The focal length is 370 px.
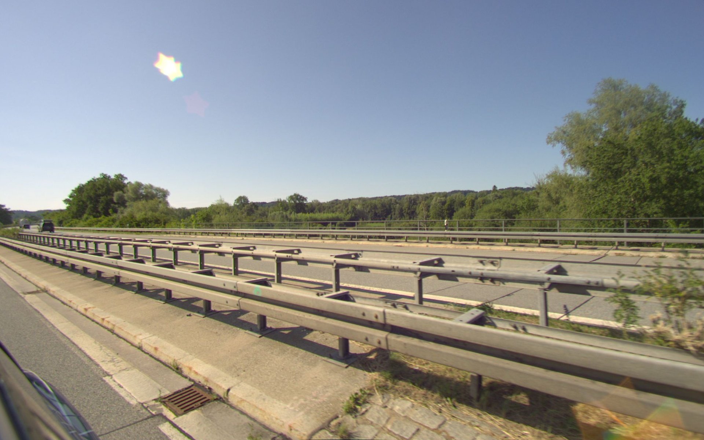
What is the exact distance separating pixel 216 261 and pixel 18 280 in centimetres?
523

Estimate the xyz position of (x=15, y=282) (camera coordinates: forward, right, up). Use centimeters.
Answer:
(995, -900, -169)

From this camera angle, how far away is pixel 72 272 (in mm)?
10206

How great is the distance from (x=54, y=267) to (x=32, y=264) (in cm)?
250

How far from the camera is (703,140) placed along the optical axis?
869 inches

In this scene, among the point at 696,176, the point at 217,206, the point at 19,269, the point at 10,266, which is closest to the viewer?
the point at 19,269

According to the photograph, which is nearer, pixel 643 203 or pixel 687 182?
pixel 643 203

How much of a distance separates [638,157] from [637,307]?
2383cm

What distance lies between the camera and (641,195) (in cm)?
1866

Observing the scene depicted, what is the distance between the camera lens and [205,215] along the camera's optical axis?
51.7m

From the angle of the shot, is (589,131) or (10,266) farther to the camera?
(589,131)

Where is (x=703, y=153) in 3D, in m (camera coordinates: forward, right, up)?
(22.02, 21.47, 3.81)

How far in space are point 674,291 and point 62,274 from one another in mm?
12597

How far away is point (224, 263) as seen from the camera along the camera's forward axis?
11.1m

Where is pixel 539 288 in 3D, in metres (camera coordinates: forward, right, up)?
(3.35, 1.76, -0.62)

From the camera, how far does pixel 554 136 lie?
3556 cm

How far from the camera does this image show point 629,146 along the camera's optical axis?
65.5 feet

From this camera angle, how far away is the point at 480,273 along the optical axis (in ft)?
12.2

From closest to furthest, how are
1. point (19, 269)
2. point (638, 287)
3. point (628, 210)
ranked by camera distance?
point (638, 287) → point (19, 269) → point (628, 210)

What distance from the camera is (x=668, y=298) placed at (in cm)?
265

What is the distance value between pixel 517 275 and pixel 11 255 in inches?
912

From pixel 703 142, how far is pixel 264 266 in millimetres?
29217

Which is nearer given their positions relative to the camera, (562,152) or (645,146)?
(645,146)
